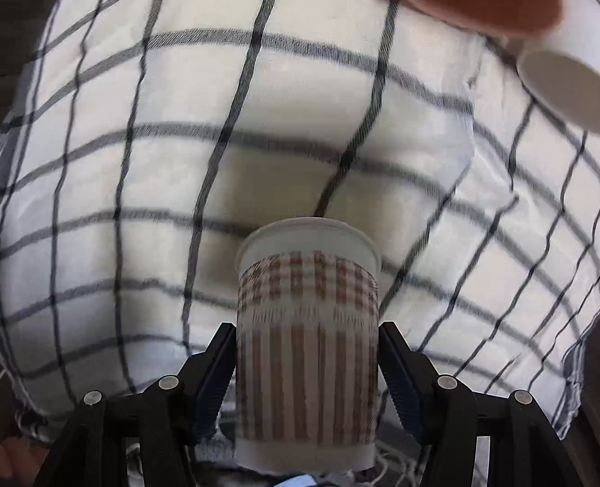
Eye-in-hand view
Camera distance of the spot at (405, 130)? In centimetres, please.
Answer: Depth: 11.6 centimetres.
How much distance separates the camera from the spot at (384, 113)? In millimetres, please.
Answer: The depth is 114 millimetres.
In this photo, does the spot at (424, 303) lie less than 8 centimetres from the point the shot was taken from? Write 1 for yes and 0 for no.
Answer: 0
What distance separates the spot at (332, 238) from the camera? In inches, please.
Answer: The depth is 4.2 inches.
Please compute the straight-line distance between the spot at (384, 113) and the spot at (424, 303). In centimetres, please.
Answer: About 11.3 centimetres, straight-line.
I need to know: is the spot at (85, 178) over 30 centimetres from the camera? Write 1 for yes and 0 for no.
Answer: 0
